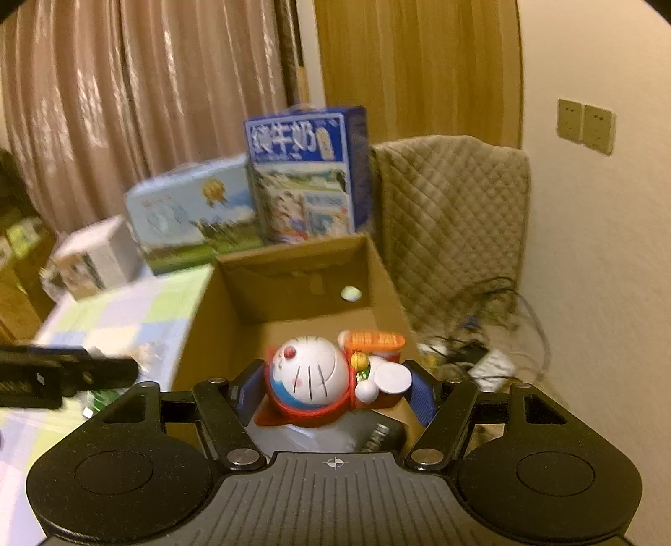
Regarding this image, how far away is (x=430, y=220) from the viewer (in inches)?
26.61

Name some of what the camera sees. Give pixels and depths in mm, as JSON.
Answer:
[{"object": "open cardboard box", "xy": [293, 269], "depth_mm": 422}, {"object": "Doraemon toy", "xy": [315, 378], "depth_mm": 115}]

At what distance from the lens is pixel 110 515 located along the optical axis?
3.2 centimetres

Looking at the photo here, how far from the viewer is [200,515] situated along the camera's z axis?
3.9 cm

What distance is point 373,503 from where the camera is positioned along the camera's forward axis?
0.147ft

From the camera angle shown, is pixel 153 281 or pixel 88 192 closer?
pixel 153 281

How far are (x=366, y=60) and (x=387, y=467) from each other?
2.265ft

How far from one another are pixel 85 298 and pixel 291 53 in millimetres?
1221

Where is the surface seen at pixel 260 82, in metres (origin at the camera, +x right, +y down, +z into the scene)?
(-0.328, -0.911, 1.141)

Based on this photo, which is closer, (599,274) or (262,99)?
(599,274)

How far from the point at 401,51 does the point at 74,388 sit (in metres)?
0.729

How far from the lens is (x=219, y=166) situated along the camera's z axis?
0.553m

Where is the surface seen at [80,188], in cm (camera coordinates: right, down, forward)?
(-138.7, -55.4, 122.8)

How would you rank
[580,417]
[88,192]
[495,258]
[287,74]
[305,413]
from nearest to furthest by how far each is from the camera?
1. [305,413]
2. [580,417]
3. [495,258]
4. [287,74]
5. [88,192]

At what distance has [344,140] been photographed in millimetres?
481

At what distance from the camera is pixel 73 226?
1322 millimetres

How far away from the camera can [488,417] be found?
8.2 centimetres

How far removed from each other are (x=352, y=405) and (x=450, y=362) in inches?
26.13
